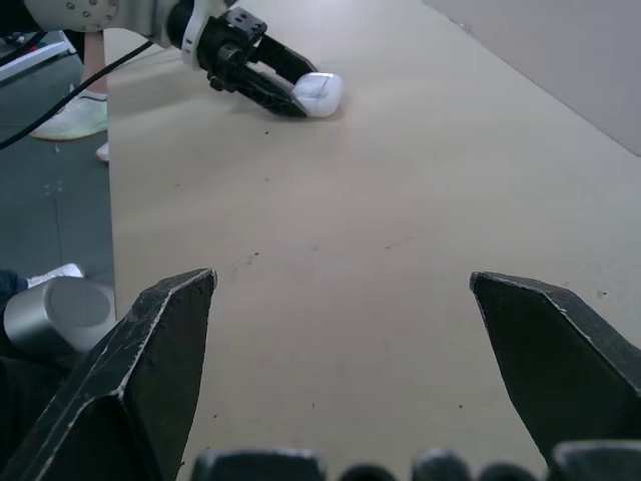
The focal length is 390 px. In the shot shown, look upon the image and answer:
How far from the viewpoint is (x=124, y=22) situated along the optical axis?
31.6 cm

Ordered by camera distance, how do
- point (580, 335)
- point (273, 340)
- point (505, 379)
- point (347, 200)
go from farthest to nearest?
1. point (347, 200)
2. point (273, 340)
3. point (505, 379)
4. point (580, 335)

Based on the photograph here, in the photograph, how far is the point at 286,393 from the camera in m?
0.192

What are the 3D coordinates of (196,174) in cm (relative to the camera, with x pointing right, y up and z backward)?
(-9.6, 5.1, -30.0)

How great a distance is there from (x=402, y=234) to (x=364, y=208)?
34 millimetres

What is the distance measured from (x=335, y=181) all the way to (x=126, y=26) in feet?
0.721

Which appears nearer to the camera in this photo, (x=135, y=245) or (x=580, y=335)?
(x=580, y=335)

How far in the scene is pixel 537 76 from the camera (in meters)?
0.369

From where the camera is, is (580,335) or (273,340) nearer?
(580,335)

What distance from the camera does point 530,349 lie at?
79 millimetres

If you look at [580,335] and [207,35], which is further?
[207,35]

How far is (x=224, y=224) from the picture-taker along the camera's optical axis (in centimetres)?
26.5

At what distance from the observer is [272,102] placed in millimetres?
335

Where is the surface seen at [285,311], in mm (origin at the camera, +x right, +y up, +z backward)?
(-20, -39, -221)

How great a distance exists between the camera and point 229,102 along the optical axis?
363 mm

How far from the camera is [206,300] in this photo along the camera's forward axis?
0.094 m

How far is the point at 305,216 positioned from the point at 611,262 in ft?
0.625

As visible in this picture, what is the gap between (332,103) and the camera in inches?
13.27

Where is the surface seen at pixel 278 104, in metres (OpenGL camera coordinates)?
(-0.037, 0.117, -0.334)

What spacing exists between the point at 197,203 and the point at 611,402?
26.2cm

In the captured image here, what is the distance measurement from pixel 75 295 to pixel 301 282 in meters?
0.304

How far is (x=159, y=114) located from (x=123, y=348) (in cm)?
34.1

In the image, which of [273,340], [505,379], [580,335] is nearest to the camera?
[580,335]
